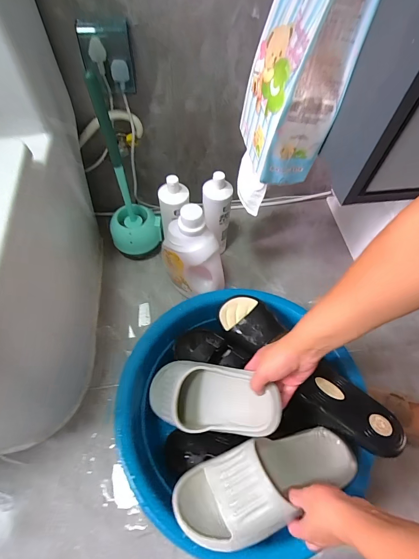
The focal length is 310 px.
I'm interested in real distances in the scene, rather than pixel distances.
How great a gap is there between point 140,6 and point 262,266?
2.222 ft

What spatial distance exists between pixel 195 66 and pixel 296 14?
47.4 cm

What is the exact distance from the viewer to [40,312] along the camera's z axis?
69.5cm

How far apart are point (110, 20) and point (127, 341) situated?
69.5cm

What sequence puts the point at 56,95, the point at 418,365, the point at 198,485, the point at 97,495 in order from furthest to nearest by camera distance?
the point at 418,365, the point at 56,95, the point at 97,495, the point at 198,485

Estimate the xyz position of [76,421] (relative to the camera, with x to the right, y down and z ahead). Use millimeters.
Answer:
(-294, 312, 674)

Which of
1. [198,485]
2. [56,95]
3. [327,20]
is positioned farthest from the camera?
[56,95]

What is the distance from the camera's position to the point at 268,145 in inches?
19.10

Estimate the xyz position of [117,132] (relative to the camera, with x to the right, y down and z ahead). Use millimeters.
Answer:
(-239, -380, 791)

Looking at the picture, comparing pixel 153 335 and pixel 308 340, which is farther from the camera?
pixel 153 335

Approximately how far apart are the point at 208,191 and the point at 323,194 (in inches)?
19.69

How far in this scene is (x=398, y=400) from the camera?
668 mm

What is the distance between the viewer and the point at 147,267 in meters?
0.906

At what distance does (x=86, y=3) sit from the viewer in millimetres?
574

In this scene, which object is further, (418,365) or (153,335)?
(418,365)

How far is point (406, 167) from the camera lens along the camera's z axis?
413mm

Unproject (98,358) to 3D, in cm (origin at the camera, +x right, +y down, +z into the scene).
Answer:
(-27.0, 19.3, 74.7)

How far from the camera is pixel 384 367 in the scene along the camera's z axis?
0.785m

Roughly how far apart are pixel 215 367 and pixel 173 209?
40.2 centimetres

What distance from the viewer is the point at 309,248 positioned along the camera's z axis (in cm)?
95.9

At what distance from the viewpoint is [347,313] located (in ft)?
1.073

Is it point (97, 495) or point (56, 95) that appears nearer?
point (97, 495)

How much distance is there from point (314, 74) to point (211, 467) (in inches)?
22.34
